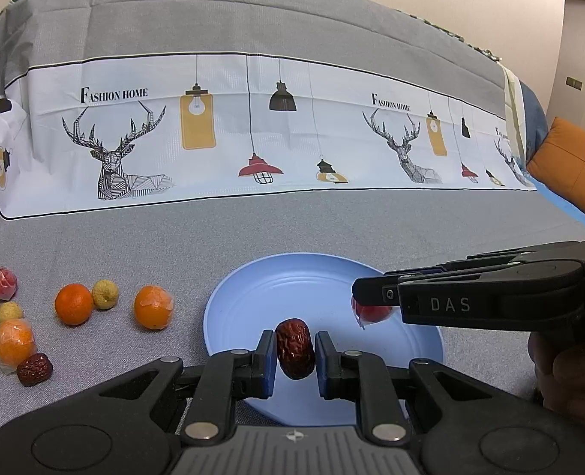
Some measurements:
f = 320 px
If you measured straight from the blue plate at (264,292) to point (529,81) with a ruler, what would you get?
175.7 centimeters
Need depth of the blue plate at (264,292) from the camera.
29.2 centimeters
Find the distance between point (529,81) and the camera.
116.6 centimeters
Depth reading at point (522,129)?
106.2 centimeters
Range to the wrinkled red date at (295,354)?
13.3 centimeters
